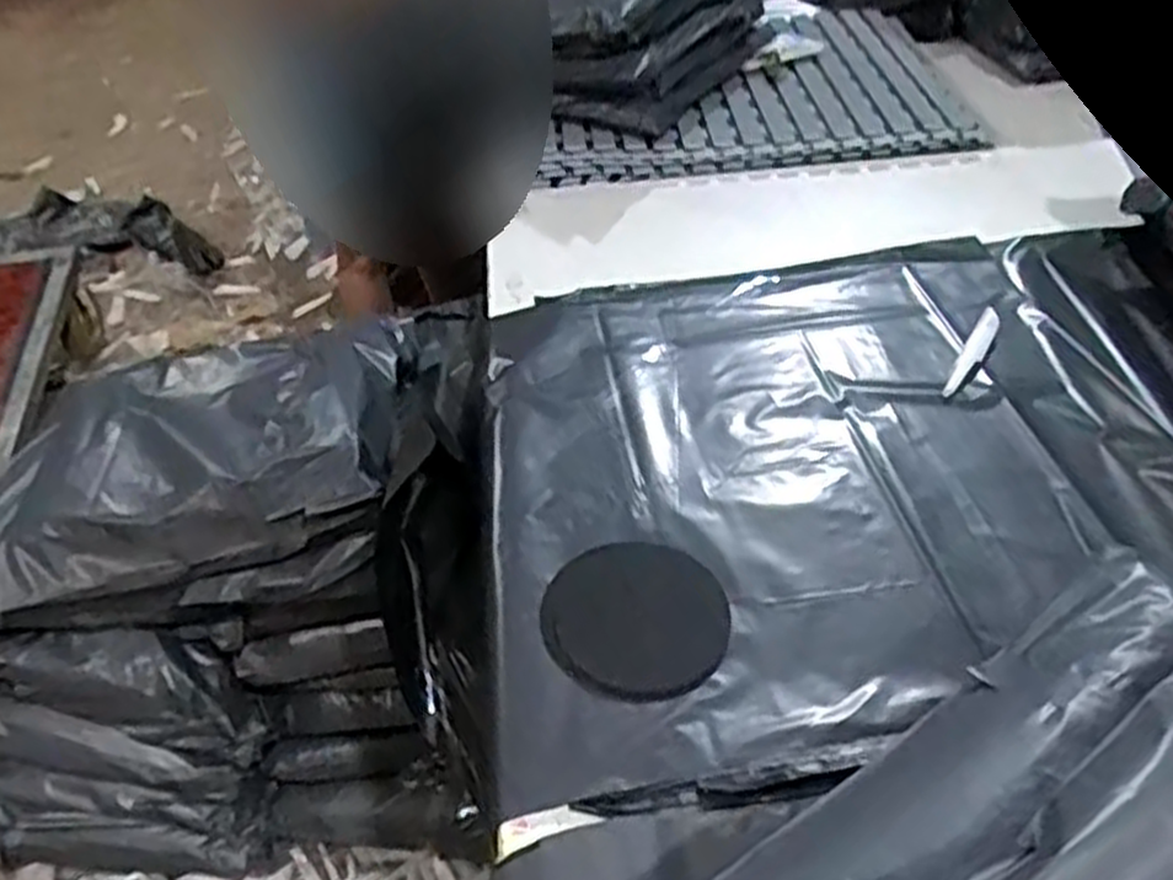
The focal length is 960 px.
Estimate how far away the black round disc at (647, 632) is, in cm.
73.5
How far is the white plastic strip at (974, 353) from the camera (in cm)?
93.2
